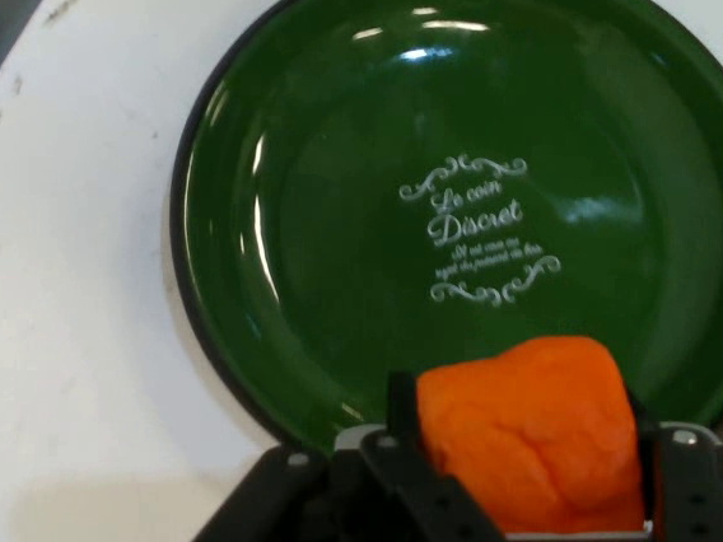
Relative to the camera, the spot at pixel (302, 419) sits at a depth of 27 cm.
Depth comparison of the orange fruit-shaped toy at pixel (528, 435) and the spot at pixel (616, 106): the farther is the spot at pixel (616, 106).
The Euclidean distance from the spot at pixel (278, 164) to the orange fruit-shaped toy at pixel (528, 435) measures 19 cm.
